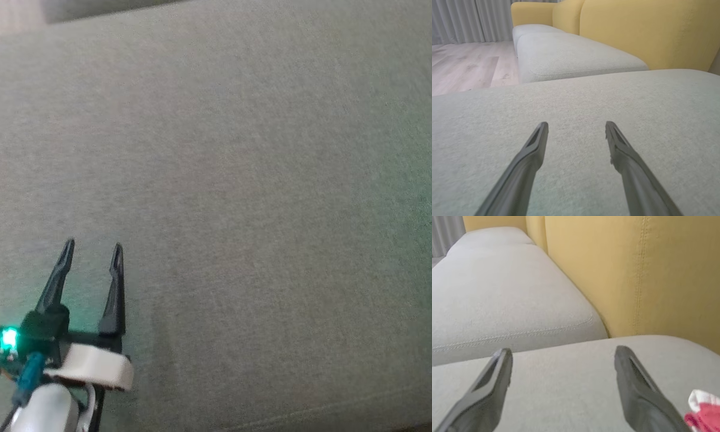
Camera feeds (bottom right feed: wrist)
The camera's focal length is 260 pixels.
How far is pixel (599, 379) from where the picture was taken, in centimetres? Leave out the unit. 31.8
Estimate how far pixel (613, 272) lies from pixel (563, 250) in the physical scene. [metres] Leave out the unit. 0.504
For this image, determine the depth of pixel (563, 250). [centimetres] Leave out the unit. 101.2
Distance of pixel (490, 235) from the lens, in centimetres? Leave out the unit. 184.9
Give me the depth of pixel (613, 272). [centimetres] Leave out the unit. 55.7
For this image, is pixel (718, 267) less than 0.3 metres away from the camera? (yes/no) No.
